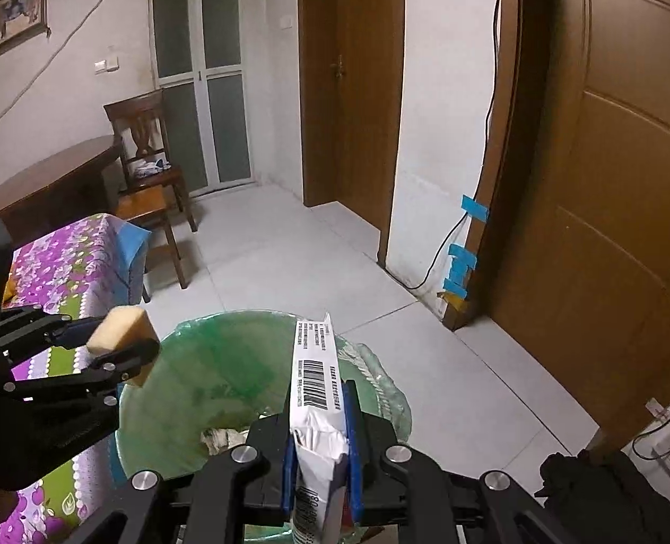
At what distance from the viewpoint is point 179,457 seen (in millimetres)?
279

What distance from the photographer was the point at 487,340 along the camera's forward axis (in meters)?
1.280

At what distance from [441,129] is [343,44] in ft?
3.535

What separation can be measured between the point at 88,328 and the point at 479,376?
1254 millimetres

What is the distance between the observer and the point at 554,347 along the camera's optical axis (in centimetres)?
107.8

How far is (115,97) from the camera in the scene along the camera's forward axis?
1636 millimetres

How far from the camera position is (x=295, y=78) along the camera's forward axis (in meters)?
1.831

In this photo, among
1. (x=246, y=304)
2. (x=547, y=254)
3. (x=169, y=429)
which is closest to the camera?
(x=169, y=429)

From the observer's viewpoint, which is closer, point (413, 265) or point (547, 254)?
point (547, 254)

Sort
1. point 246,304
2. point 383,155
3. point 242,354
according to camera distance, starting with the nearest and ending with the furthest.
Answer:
point 242,354, point 246,304, point 383,155

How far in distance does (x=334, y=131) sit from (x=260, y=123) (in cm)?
71.0

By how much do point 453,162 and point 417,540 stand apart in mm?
1201

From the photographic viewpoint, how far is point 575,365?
98.8 cm

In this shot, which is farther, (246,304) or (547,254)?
(246,304)

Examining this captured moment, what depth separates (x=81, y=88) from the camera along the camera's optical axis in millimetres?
1447

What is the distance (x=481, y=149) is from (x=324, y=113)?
49.89 inches

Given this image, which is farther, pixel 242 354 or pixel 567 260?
pixel 567 260

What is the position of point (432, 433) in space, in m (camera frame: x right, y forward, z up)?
(0.329, 0.944, -0.524)

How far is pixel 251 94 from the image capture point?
7.171 feet

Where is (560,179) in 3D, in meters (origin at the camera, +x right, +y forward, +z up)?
(0.773, 0.896, 0.341)

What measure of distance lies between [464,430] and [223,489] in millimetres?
1114

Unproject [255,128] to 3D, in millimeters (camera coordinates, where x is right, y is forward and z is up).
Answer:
(-608, 2363, 1157)

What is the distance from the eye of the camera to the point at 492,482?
5.9 centimetres
